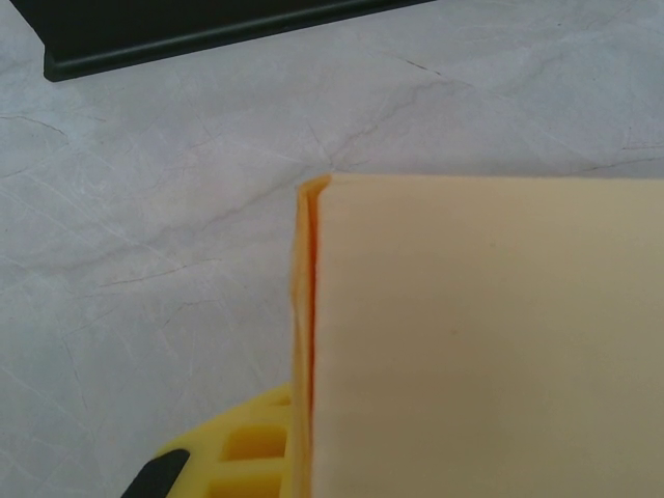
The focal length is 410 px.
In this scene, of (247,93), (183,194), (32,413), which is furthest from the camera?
(247,93)

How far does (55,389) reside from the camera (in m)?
0.13

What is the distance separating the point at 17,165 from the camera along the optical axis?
0.17 metres

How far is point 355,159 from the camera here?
0.17m

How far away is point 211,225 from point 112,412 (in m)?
0.07

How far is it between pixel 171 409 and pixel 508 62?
20.0cm

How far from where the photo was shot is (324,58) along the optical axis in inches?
7.56

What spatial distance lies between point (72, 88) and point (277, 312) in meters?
0.15

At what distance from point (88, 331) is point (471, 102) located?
0.581 feet

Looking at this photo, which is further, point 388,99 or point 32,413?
point 388,99

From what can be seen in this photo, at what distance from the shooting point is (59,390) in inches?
5.18

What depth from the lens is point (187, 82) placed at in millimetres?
189

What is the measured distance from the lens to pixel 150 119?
18.0 cm

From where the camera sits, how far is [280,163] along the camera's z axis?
0.548ft

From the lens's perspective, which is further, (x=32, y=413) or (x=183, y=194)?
(x=183, y=194)

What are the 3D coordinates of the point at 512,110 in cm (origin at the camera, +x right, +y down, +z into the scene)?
(8.0, -6.0, 17.5)

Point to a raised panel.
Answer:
(488, 342)

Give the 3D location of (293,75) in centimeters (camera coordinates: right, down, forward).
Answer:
(-1.5, -8.1, 18.8)
